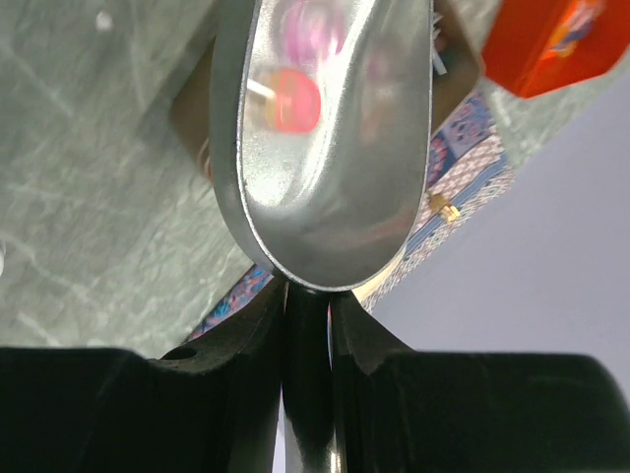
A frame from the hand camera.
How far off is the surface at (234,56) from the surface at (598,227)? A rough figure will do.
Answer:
Roughly 70 cm
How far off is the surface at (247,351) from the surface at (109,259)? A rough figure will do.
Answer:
Roughly 29 cm
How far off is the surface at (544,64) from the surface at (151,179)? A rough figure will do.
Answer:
Roughly 44 cm
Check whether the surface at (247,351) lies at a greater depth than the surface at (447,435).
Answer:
Yes
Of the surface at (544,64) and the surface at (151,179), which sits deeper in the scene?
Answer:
The surface at (544,64)
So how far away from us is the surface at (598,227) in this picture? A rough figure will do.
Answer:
Roughly 61 cm
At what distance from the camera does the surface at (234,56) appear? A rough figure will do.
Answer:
Roughly 9 cm
